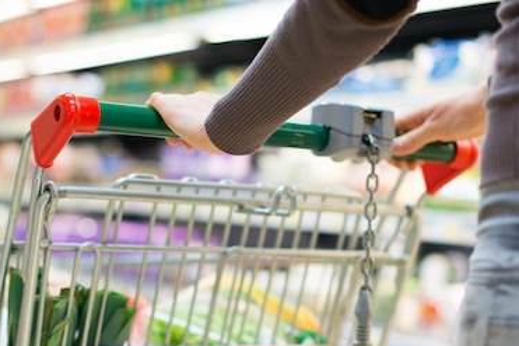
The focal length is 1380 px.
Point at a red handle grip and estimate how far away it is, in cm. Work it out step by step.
Location: (452, 167)
Edge pixels: (424, 184), (477, 144)
Size in pixels = sqrt((477 - 424)^2 + (184 - 144)^2) = 66 px
Actual size ≈ 7.5 cm
Depth = focal length * actual size / size in pixels = 1380 * 7.5 / 66 = 156.8 cm
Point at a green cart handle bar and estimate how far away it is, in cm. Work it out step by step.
Location: (153, 123)
Edge pixels: (35, 119), (476, 157)
Size in pixels = sqrt((476 - 35)^2 + (157 - 119)^2) = 443 px
Actual size ≈ 42.2 cm
Depth = focal length * actual size / size in pixels = 1380 * 42.2 / 443 = 131.5 cm
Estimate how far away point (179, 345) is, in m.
1.511
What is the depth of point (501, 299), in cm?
111.6
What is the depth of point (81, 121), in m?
1.287
